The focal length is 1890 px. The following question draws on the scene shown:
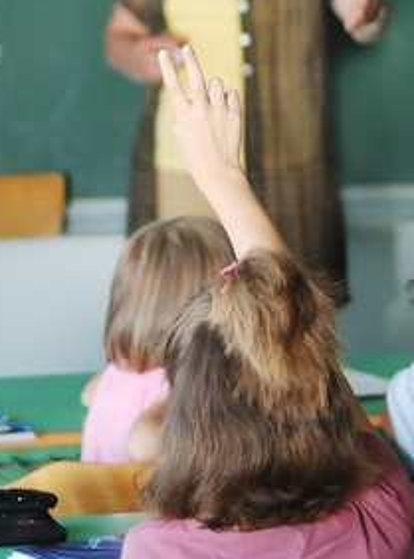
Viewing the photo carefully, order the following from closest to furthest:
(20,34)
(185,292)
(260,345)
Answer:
(260,345)
(185,292)
(20,34)

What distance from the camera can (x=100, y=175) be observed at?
17.0 ft

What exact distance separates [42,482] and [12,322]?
86.0 inches

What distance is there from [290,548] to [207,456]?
0.14 m

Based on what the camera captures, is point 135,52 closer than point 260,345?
No

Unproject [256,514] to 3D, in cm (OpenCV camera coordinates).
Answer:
(6, 27, 220)

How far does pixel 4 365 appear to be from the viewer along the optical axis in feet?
17.1

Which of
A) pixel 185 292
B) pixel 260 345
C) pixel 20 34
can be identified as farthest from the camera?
pixel 20 34

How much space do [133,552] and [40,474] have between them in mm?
828

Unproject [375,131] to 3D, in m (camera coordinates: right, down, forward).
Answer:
(0.48, -0.42, 5.36)

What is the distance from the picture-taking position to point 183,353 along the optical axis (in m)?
2.23

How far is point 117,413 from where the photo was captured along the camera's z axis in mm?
3427

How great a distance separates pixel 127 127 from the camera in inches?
204

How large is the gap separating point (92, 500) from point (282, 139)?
7.50 feet

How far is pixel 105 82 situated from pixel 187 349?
2991 millimetres

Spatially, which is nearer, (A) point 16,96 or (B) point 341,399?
(B) point 341,399

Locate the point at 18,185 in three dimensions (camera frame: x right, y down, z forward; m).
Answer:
(-0.50, -0.25, 5.09)

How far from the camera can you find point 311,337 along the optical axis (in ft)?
7.30

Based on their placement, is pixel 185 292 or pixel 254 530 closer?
pixel 254 530

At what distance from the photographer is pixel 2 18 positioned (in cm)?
505

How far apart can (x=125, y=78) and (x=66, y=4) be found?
0.84 ft

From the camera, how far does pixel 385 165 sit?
538 centimetres

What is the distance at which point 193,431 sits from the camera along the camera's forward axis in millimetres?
2190
